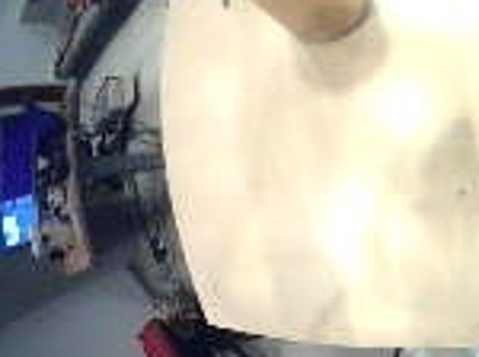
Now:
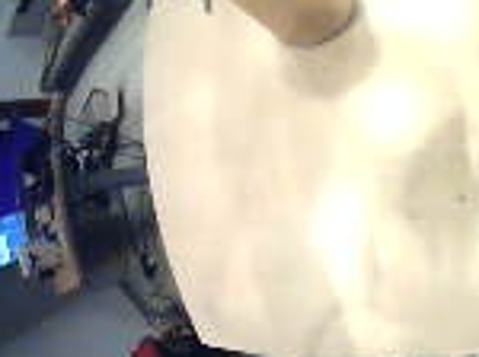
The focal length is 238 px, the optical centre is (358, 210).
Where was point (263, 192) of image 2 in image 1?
[275, 181]
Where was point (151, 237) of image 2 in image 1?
[162, 222]
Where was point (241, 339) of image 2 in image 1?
[248, 320]
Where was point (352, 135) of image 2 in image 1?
[363, 129]
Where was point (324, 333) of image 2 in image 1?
[328, 317]
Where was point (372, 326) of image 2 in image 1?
[375, 313]
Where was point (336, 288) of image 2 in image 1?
[342, 275]
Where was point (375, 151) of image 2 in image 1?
[384, 145]
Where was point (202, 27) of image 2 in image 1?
[219, 19]
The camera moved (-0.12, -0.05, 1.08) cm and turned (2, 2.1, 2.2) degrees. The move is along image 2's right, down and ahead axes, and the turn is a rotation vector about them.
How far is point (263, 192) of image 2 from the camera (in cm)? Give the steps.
Match in image 1: (275, 181)
Lens distortion: small
Without the rotation = (275, 181) rotated by (-2, -2.1, -2.2) degrees = (264, 192)
Shift in x = 264 − 263 = 1 px, too small to triangulate
Depth by eye ≈ 26.3 cm
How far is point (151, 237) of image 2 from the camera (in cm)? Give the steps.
Match in image 1: (162, 222)
Lens distortion: too large to triangulate
Depth by eye ≈ 144.8 cm
